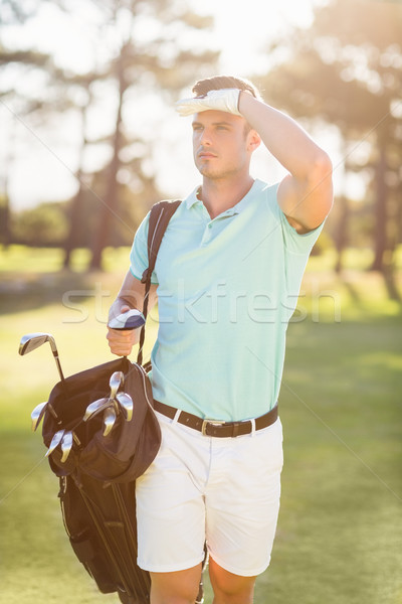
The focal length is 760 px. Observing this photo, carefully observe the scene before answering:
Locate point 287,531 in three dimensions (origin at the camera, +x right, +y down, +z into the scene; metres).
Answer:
(0.48, 1.27, 4.24)

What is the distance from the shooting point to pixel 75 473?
8.41 ft

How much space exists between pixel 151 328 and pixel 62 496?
10.8m

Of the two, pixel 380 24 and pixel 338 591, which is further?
pixel 380 24

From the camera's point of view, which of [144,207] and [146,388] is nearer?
[146,388]

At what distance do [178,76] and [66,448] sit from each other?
24995mm

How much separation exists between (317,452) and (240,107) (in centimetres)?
390

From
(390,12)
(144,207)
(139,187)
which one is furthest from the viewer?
(144,207)

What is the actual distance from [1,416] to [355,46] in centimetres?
2405

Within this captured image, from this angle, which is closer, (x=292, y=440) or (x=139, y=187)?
(x=292, y=440)

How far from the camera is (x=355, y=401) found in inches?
310

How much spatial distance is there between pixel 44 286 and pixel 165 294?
2112 cm

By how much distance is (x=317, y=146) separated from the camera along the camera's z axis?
240 cm

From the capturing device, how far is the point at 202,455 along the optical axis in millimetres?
2553

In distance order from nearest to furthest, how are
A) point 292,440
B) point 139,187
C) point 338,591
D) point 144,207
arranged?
1. point 338,591
2. point 292,440
3. point 139,187
4. point 144,207

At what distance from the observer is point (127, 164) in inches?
1168

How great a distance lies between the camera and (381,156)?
1240 inches

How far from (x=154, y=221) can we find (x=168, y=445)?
31.7 inches

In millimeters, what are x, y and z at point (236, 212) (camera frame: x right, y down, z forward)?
(122, -305, 2625)

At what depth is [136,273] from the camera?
2912 mm

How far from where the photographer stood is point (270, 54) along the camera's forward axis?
92.0 ft

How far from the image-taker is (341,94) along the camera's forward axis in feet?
91.9

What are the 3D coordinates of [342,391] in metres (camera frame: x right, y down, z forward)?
(1.55, 0.97, 8.38)
